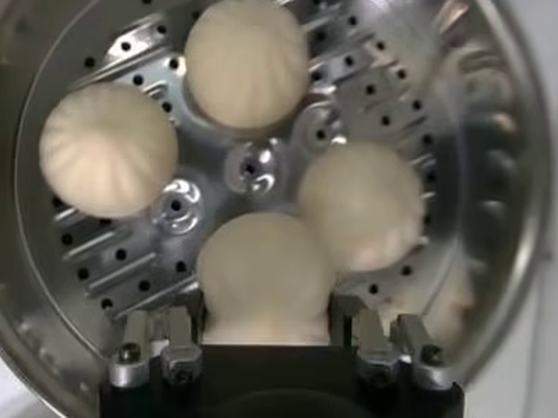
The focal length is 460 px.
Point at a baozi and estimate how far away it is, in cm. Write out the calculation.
Pixel: (360, 205)
Endpoints: (327, 149), (402, 258)
Size in pixels = sqrt((402 - 327)^2 + (258 - 149)^2) = 132 px
Actual size ≈ 7.6 cm
Distance from the camera = focal length * actual size / size in pixels = 460 * 7.6 / 132 = 26.5 cm
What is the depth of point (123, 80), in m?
0.285
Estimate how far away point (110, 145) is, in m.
0.233
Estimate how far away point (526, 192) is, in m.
0.228
